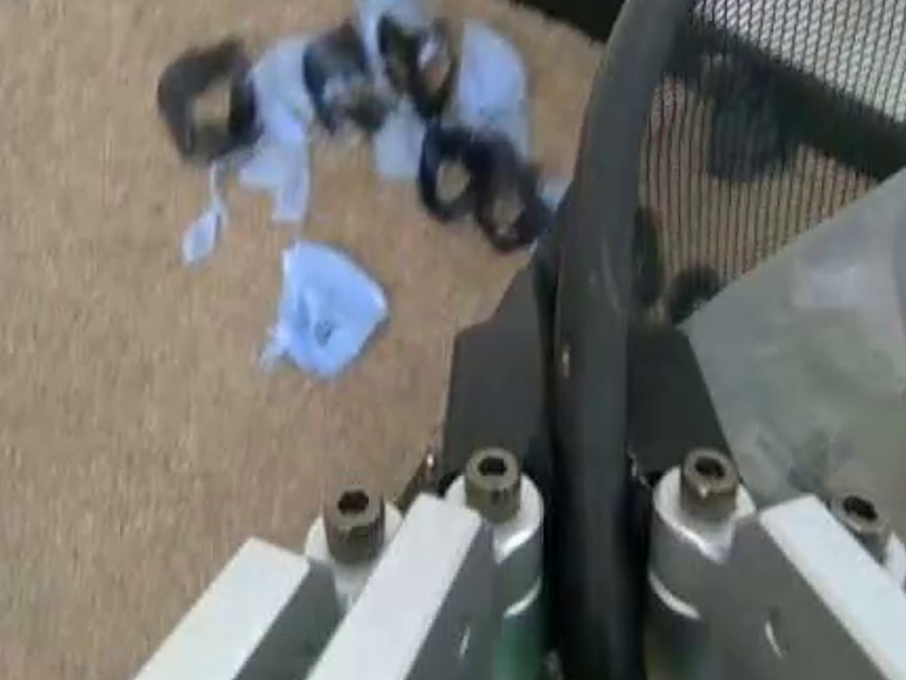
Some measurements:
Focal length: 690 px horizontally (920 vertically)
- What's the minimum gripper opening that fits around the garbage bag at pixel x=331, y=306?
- Approximately 5.5 cm.
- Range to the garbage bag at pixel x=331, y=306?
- Looks like 38.6 cm.
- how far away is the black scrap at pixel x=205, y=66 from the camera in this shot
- It's roughly 39.2 cm from the lens.
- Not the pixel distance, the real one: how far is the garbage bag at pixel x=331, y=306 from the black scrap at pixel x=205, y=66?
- 12.8 cm or so.
